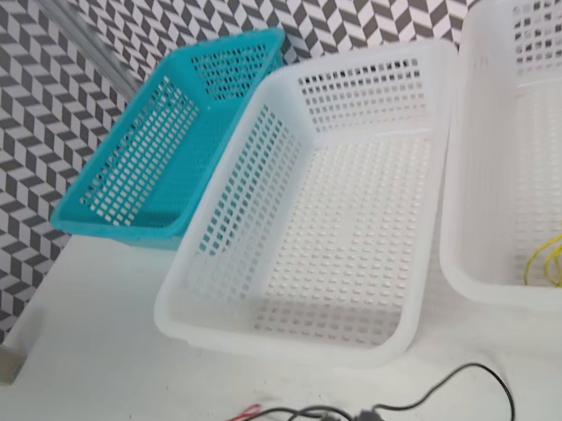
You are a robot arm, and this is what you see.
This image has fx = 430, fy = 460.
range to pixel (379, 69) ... 494 millimeters
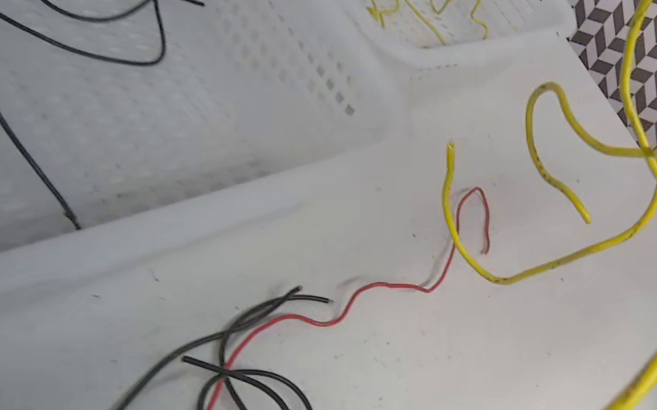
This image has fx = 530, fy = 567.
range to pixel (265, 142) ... 450 millimeters
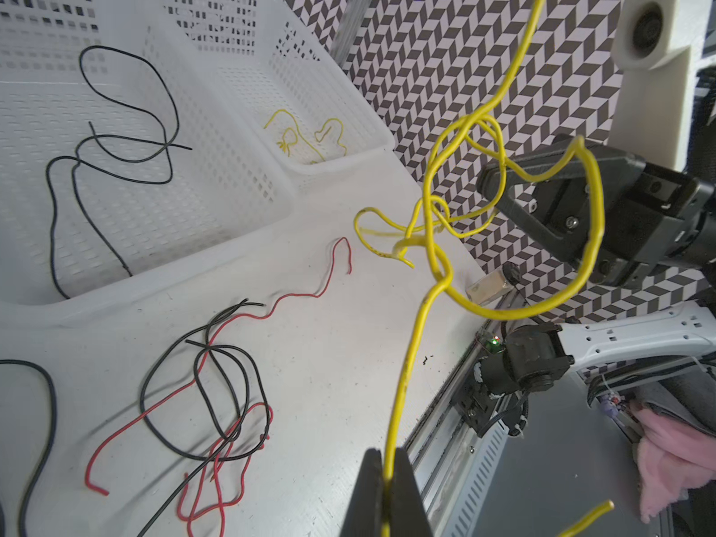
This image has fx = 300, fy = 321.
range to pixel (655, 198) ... 158 millimeters
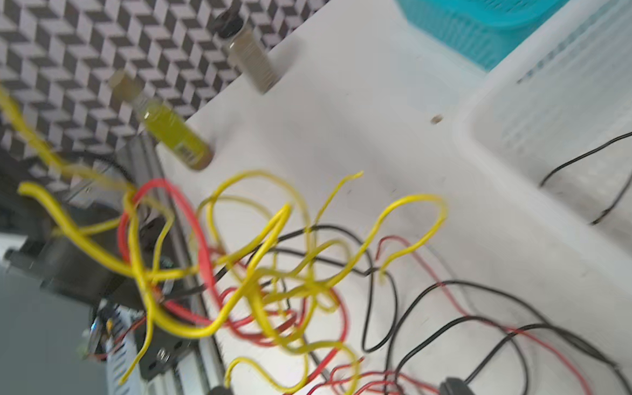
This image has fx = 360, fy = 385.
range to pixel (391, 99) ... 456 millimeters
